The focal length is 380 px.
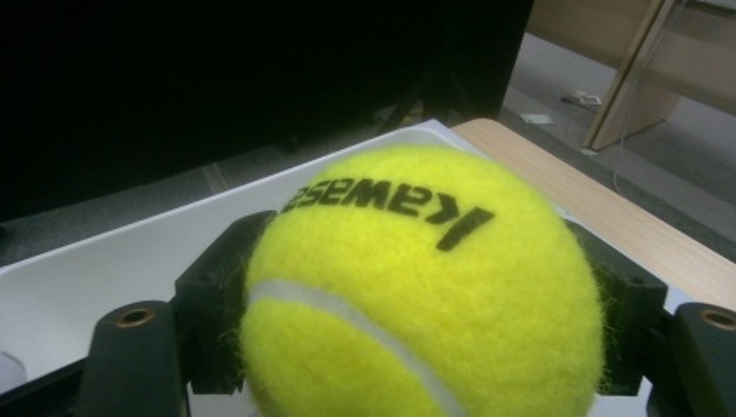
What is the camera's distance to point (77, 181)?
1083 mm

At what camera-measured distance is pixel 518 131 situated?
1682 mm

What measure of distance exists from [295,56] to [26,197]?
33.88 inches

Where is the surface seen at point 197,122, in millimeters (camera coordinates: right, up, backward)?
(-518, 260, -1144)

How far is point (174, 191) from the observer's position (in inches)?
52.68

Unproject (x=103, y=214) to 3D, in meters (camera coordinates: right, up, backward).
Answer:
(-0.885, -0.022, -1.256)

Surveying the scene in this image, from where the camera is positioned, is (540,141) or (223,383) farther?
(540,141)

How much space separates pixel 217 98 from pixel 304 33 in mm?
321

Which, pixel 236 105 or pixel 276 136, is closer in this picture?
pixel 236 105

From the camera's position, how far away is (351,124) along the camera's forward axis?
1467 millimetres

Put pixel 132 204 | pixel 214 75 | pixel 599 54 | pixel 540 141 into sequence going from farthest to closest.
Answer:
pixel 540 141 > pixel 599 54 > pixel 132 204 > pixel 214 75

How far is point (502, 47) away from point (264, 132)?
83.8cm

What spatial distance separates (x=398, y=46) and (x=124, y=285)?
1261 millimetres

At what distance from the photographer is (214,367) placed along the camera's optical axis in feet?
0.23

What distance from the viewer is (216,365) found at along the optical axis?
0.07 meters

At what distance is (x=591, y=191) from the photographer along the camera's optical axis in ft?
1.38

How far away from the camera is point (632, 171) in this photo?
58.51 inches
